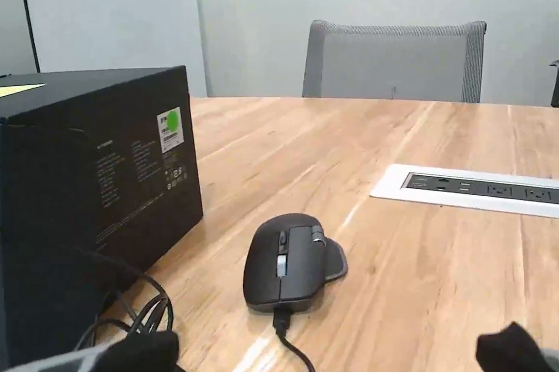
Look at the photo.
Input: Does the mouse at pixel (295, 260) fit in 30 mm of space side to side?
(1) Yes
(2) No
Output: 2
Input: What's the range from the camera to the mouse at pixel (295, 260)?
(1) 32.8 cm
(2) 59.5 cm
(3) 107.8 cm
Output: 1
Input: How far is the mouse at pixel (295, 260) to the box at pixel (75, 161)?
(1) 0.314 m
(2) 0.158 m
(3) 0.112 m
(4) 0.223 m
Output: 2
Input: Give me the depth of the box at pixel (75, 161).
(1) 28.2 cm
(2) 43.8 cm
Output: 1
